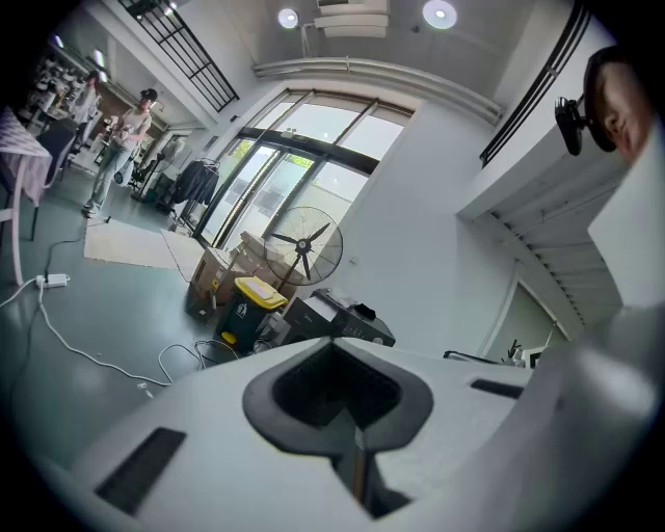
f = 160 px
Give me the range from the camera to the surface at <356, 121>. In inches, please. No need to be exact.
That's 92 inches.
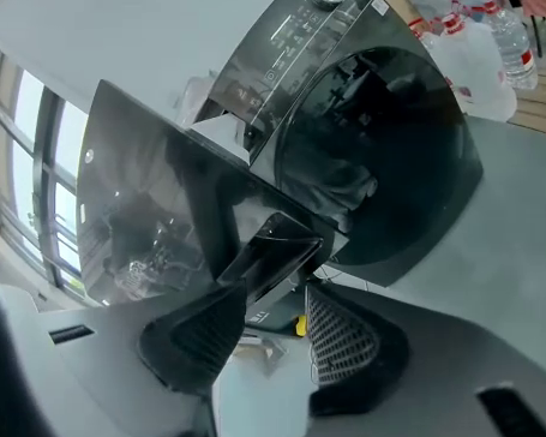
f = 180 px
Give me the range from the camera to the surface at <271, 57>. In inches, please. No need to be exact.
That's 9 inches.
